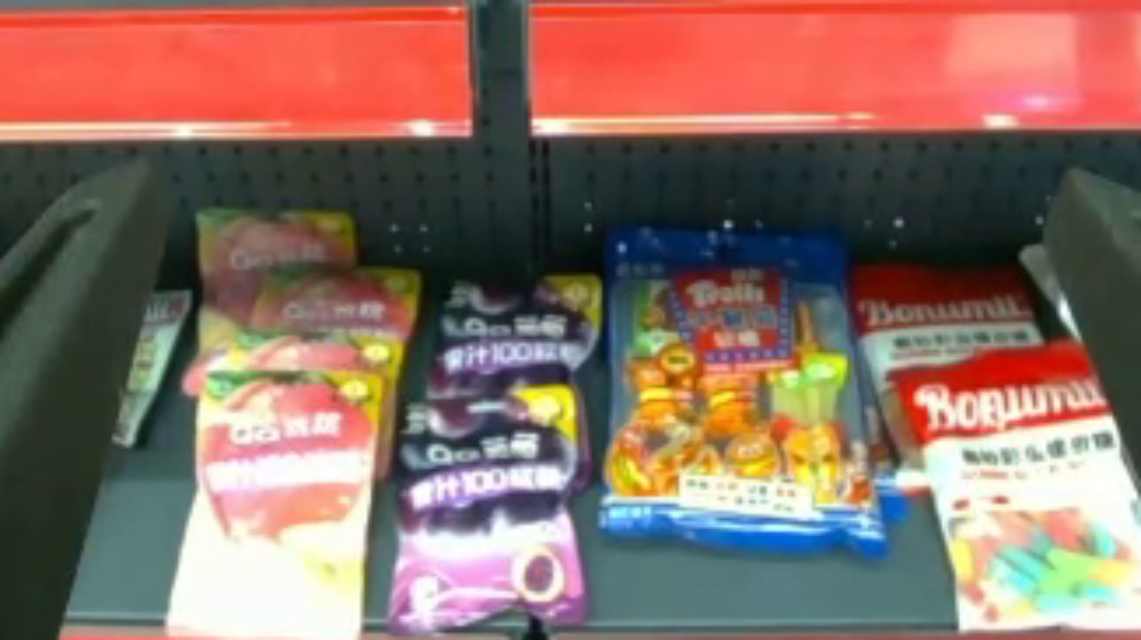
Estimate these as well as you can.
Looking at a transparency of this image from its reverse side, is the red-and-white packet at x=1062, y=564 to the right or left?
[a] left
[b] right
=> a
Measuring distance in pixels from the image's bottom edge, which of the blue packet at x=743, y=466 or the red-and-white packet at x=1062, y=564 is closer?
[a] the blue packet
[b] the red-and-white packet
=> b
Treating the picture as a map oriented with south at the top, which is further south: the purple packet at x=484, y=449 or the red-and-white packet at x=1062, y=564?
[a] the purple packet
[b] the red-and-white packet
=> a
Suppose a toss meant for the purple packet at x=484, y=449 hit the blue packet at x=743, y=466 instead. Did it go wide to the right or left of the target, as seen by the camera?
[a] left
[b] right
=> b
